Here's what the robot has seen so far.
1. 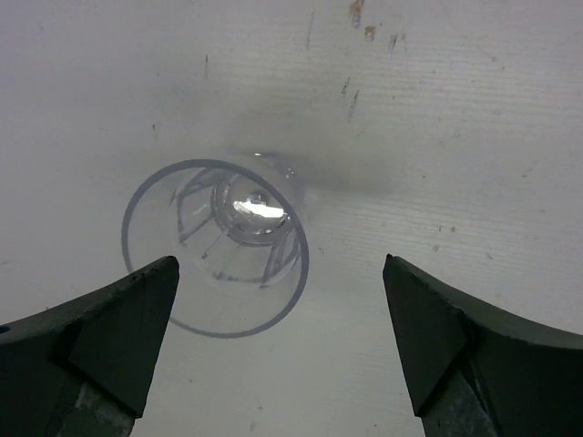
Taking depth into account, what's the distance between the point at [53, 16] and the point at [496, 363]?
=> A straight line from the point at [53, 16] to the point at [496, 363] would be 28.7 cm long.
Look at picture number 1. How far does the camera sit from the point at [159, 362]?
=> From where the picture was taken, the point at [159, 362] is about 29.6 cm away.
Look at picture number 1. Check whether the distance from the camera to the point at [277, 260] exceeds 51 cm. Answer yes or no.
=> No
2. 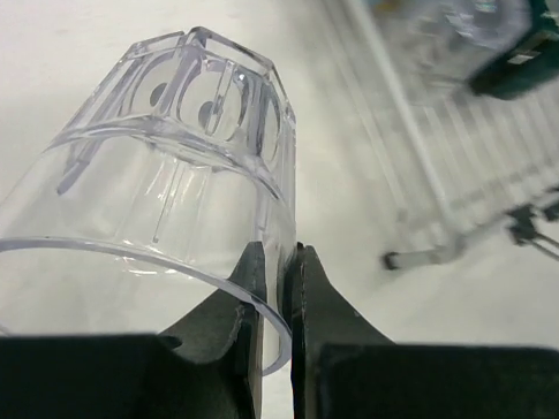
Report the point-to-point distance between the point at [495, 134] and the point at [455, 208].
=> distance from the point at [495, 134] to the point at [455, 208] is roughly 9.5 cm
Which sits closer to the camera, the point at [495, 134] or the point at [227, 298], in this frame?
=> Of the point at [495, 134] and the point at [227, 298], the lower depth value goes to the point at [227, 298].
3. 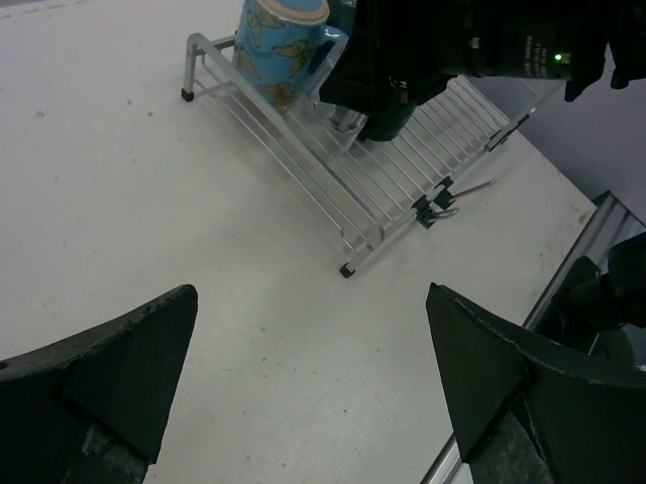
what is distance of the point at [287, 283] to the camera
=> The distance between the lens and the point at [287, 283] is 42.2 cm.
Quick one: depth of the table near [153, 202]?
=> The distance between the lens and the table near [153, 202] is 41.3 cm.
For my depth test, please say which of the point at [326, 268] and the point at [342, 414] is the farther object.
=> Ranking the point at [326, 268] and the point at [342, 414] by depth, the farther comes out as the point at [326, 268].
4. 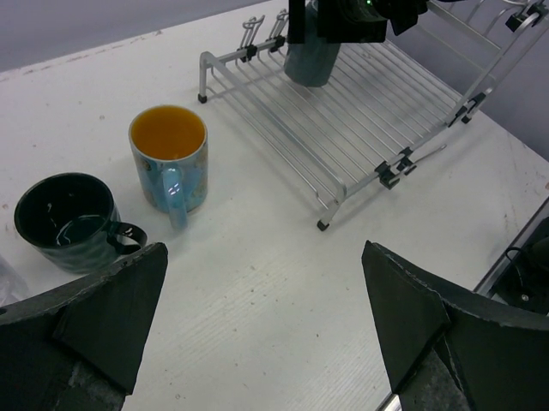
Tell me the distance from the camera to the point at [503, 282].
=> Relative to the camera, the point at [503, 282] sits at a depth of 46.8 cm.
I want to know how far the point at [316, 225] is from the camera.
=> The depth at the point at [316, 225] is 47.3 cm.
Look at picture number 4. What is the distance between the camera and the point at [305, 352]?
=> The depth of the point at [305, 352] is 38.3 cm.
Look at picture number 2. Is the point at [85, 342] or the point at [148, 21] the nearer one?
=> Of the two, the point at [85, 342] and the point at [148, 21], the one nearest the camera is the point at [85, 342].
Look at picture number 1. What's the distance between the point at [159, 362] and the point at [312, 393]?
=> The point at [159, 362] and the point at [312, 393] are 13.0 cm apart.
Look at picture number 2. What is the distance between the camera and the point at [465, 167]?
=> Looking through the camera, the point at [465, 167] is about 42.5 cm away.
